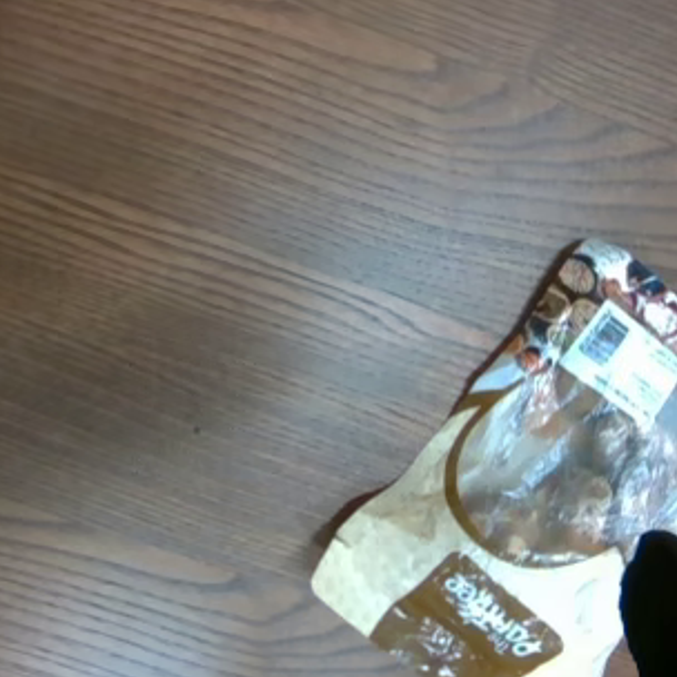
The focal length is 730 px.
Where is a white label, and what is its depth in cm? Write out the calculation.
Position in the image: (620, 359)
Opposite edges: (584, 332), (669, 396)
Span in pixels = √((669 - 584)² + (396 - 332)²) = 106 px
Real span ≈ 5.0 cm
Distance = focal length × real span / span in pixels = 730 × 5.0 / 106 = 34.4 cm
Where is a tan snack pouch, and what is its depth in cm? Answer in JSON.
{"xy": [620, 435], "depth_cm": 34.5}
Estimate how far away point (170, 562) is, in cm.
37.7
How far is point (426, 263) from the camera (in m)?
0.37
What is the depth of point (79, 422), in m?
0.37
